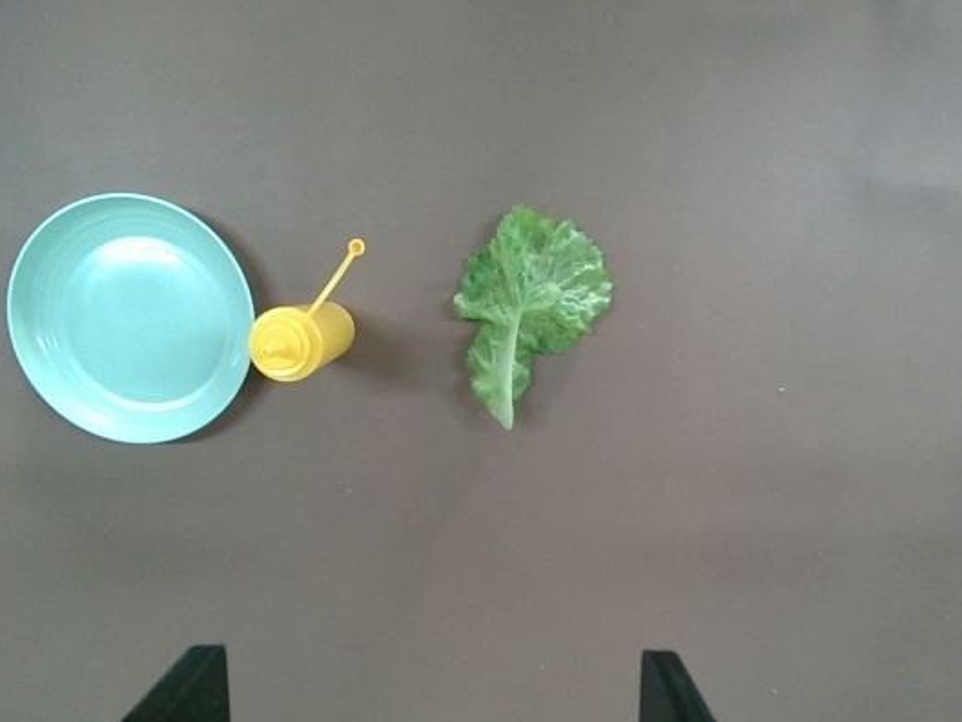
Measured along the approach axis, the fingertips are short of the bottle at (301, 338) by 0.286m.
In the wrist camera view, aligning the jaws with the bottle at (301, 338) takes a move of 0.102m to the left and 0.072m up.
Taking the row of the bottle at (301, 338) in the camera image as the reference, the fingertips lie below it.
